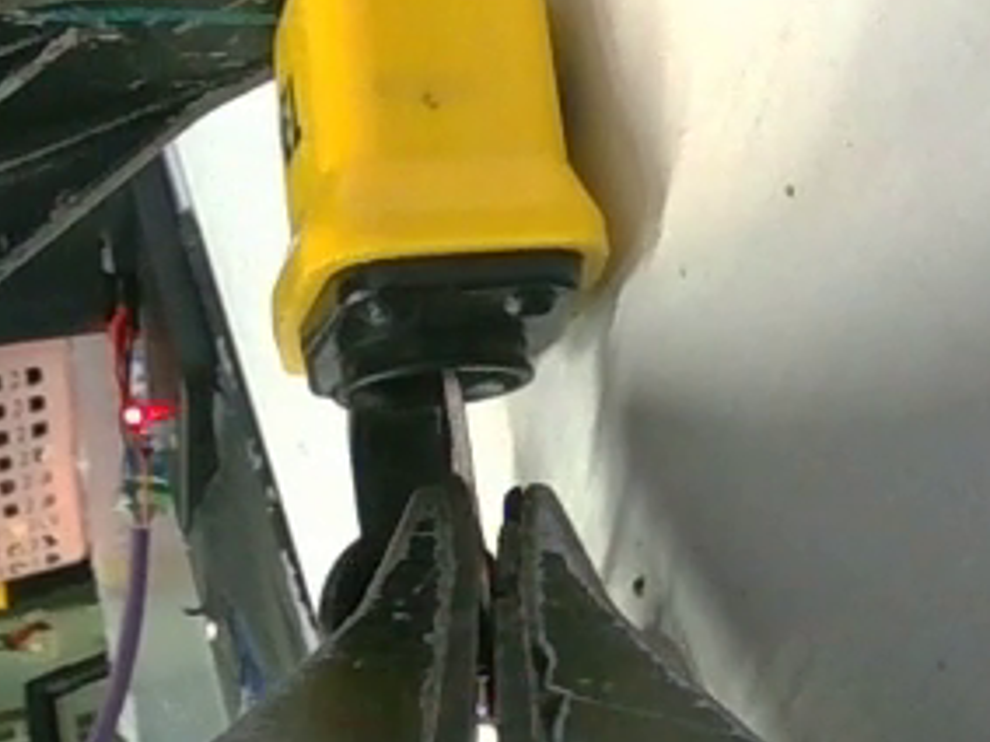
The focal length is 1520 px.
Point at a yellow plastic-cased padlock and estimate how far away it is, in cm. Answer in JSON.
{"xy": [428, 176], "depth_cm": 13.2}
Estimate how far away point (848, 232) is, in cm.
10.7
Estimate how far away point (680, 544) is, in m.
0.140
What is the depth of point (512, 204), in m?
0.132
